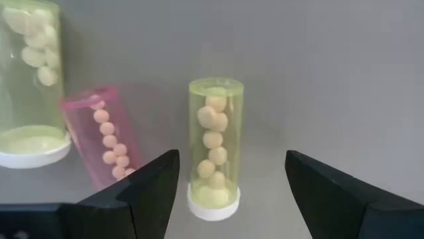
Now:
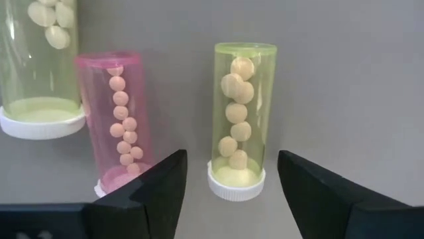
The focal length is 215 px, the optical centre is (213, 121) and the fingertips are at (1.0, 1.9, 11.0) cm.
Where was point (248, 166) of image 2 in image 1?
[226, 185]
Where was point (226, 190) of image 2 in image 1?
[205, 210]
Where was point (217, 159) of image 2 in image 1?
[196, 181]
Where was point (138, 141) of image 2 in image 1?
[130, 163]
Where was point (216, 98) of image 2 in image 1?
[193, 128]
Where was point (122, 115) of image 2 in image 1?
[111, 143]
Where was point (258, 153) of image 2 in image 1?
[233, 174]
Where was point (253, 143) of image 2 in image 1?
[229, 165]
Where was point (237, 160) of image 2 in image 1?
[216, 181]
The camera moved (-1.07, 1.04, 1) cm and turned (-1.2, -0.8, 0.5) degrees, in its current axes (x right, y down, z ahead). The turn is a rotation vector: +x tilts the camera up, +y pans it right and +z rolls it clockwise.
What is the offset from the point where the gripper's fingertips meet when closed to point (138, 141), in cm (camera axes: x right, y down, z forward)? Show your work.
Match in image 1: (130, 163)
Lens distortion: small
With the camera's turn undone = (130, 163) rotated by (1.2, 0.8, -0.5) degrees = (134, 159)
Parallax in y = 159 − 141 = 18 px
Pixels from centre = 159 − 121 = 38 px
Depth = (focal length × move down − pixels from centre × move ahead) ÷ parallax = (215 × 1.04 − 38 × 1) ÷ 18 = (223.6 − 38) ÷ 18 = 185.6 ÷ 18 = 10.3 cm
Right of the camera = (x − centre x) × depth ÷ focal length = (138 − 213) × 10.3 ÷ 215 = -3.6 cm
Down from the camera = (y − centre y) × depth ÷ focal length = (141 − 121) × 10.3 ÷ 215 = 1.0 cm
Offset = (right, down, depth) − fingertips = (-3.6, 1.0, 10.3) − (1.0, 1.9, 11.0) = (-4.6, -0.9, -0.7) cm
Would closing now pinch that exact spot? maybe
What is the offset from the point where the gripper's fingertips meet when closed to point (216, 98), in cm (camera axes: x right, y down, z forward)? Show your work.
Match in image 1: (193, 128)
Lens distortion: small
With the camera's turn undone = (193, 128) rotated by (1.2, 0.8, -0.5) degrees = (196, 124)
Parallax in y = 124 − 98 = 26 px
Pixels from centre = 124 − 121 = 3 px
Depth = (focal length × move down − pixels from centre × move ahead) ÷ parallax = (215 × 1.04 − 3 × 1) ÷ 26 = (223.6 − 3) ÷ 26 = 220.6 ÷ 26 = 8.5 cm
Right of the camera = (x − centre x) × depth ÷ focal length = (216 − 213) × 8.5 ÷ 215 = 0.1 cm
Down from the camera = (y − centre y) × depth ÷ focal length = (98 − 121) × 8.5 ÷ 215 = -0.9 cm
Offset = (right, down, depth) − fingertips = (0.1, -0.9, 8.5) − (1.0, 1.9, 11.0) = (-0.9, -2.8, -2.5) cm
Would closing now pinch that exact spot? no
